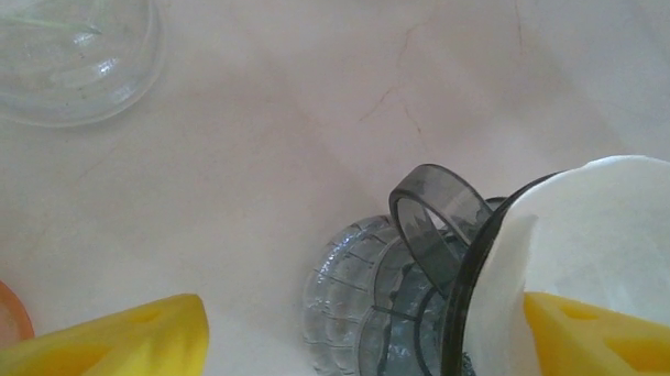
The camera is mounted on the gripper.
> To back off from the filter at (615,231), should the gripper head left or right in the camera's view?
left
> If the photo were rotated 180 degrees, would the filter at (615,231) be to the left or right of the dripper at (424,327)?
left
